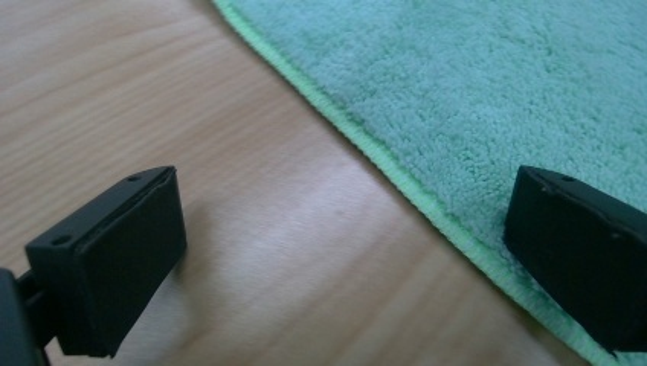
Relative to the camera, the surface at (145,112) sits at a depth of 11.3 centimetres.
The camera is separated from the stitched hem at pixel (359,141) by 10.9 centimetres.
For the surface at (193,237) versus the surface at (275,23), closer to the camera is the surface at (193,237).
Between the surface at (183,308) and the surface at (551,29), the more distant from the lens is the surface at (551,29).
